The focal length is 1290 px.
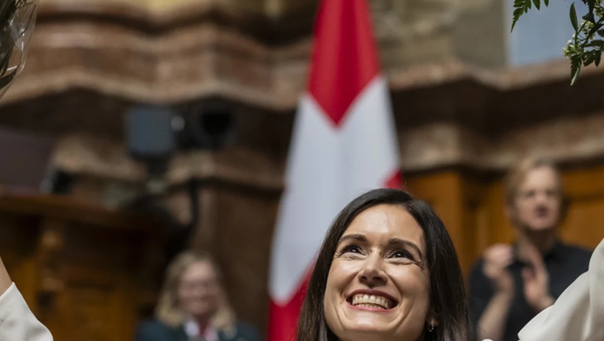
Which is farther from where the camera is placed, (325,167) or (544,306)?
(325,167)

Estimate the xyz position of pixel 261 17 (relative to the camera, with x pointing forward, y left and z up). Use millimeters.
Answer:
(6672, 209, 790)

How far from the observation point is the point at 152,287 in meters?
6.29

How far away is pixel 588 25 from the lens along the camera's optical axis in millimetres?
1885

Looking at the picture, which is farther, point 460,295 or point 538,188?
point 538,188

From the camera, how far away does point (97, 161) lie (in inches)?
250

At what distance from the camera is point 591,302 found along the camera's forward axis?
6.26 ft

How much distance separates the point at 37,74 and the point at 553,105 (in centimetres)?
250

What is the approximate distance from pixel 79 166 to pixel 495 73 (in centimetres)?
207

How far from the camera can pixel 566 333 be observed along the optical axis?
1938 mm

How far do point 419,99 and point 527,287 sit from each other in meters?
2.46

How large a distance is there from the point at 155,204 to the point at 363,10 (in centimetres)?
140

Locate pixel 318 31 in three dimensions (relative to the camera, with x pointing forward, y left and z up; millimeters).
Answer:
(5997, -77, 641)

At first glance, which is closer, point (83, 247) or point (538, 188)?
point (538, 188)

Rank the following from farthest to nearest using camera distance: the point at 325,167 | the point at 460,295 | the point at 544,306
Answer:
the point at 325,167
the point at 544,306
the point at 460,295

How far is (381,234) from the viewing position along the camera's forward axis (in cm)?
211

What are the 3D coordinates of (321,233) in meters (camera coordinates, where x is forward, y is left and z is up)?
(5.67, -0.08, -0.27)

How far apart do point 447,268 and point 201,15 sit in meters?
4.47

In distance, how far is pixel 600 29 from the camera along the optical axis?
1879 millimetres

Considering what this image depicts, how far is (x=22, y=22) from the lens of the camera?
78.7 inches

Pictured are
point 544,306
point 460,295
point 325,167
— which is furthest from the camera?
point 325,167

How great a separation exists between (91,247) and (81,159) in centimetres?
50

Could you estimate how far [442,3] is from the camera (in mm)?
6641
